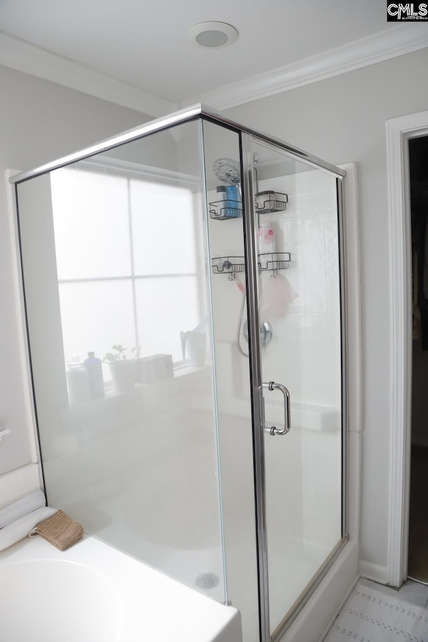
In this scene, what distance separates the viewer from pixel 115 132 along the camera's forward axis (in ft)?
7.51

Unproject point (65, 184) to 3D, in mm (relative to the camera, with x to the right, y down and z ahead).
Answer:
(-532, -489, 1633)

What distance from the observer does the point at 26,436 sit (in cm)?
191

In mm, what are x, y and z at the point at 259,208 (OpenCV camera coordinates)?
(149, -364, 1479)

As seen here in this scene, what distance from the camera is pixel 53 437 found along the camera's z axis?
188cm

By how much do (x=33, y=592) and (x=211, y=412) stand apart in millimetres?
1025

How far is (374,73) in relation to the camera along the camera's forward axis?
1.96m

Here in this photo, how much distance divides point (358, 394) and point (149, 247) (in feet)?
4.21

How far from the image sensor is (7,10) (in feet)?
5.14

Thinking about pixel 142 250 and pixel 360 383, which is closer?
pixel 142 250

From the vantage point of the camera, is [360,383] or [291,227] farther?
[360,383]

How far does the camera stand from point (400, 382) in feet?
6.63

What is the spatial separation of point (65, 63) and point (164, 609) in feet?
6.96

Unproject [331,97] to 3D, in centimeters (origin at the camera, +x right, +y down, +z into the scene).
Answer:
(54, -102, 208)

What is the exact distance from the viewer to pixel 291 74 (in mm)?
2121

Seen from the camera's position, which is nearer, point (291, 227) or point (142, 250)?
point (142, 250)

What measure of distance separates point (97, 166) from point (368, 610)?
2162 millimetres

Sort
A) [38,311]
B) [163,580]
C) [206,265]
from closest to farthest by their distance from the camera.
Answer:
[206,265], [163,580], [38,311]

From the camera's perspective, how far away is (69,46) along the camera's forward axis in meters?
1.84

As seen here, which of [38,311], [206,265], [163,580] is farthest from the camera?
[38,311]

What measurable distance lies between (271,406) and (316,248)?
704mm

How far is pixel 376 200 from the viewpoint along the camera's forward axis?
2012 mm

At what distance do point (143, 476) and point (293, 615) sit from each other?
2.67 feet
